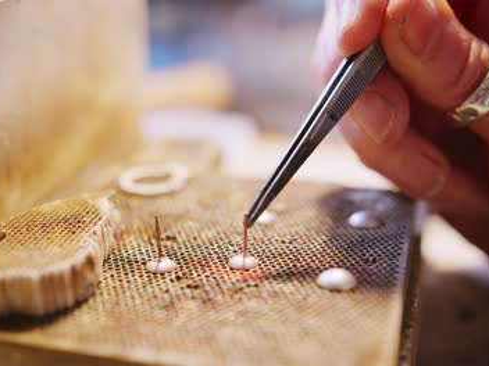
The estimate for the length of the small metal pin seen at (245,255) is 0.6 in.
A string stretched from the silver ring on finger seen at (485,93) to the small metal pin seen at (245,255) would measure 3.1 in.
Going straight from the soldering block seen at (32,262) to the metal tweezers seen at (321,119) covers 3.2 in.
